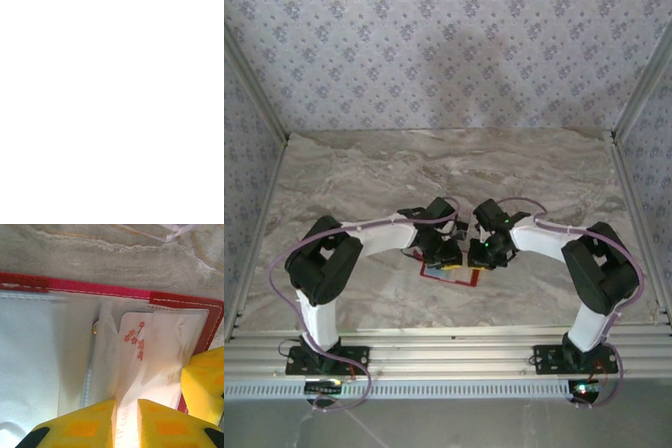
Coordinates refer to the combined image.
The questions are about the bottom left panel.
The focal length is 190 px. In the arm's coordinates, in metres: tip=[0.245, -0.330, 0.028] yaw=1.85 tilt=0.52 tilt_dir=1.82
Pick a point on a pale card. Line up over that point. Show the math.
Pale card: at (160, 339)
Where the gripper would land: (119, 399)
Gap right in the image ~ 0.024 m
Gap up in the image ~ 0.030 m
Image right, in the arm's axes = (cos(yaw), sin(yaw)) = (cos(1.85), sin(1.85)) = (-0.276, 0.961)
Image up, in the arm's axes = (-sin(yaw), cos(yaw)) = (-0.961, -0.276)
Move = gap right * image right + gap up * image up = 0.024 * (-0.276, 0.961) + 0.030 * (-0.961, -0.276) = (-0.035, 0.015) m
Goal = tip + move = (0.245, -0.330) + (-0.035, 0.015) = (0.210, -0.315) m
Distance to move = sqrt((-0.035)**2 + 0.015**2) = 0.038 m
Lined up before moving (within 0.02 m)? 0.038 >= 0.02, so no
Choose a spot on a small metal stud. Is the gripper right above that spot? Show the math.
Small metal stud: at (95, 326)
Where the gripper would land: (119, 399)
Gap right in the image ~ -0.009 m
Gap up in the image ~ 0.042 m
Image right, in the arm's axes = (cos(yaw), sin(yaw)) = (cos(1.85), sin(1.85)) = (-0.276, 0.961)
Image up, in the arm's axes = (-sin(yaw), cos(yaw)) = (-0.961, -0.276)
Move = gap right * image right + gap up * image up = -0.009 * (-0.276, 0.961) + 0.042 * (-0.961, -0.276) = (-0.038, -0.020) m
Goal = tip + move = (0.245, -0.330) + (-0.038, -0.020) = (0.207, -0.350) m
Distance to move = sqrt((-0.038)**2 + (-0.020)**2) = 0.043 m
Lined up (within 0.02 m)? 0.043 >= 0.02, so no
